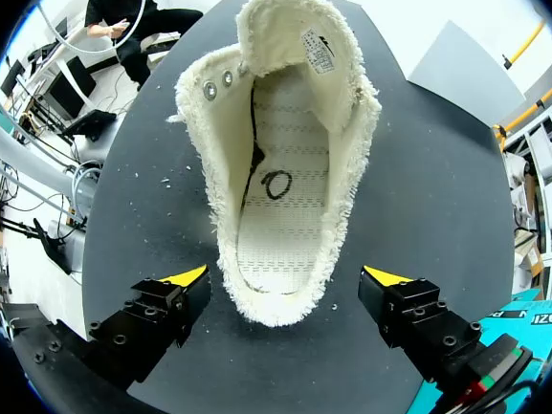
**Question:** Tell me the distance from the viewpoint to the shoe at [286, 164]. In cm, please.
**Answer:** 16.4cm.

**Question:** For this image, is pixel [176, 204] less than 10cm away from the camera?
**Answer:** Nope.

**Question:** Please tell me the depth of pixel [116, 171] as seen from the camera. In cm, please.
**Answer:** 16.3cm.

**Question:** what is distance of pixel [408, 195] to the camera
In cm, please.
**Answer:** 17.3cm.

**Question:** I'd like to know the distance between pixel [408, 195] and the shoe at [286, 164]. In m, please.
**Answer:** 0.129m.

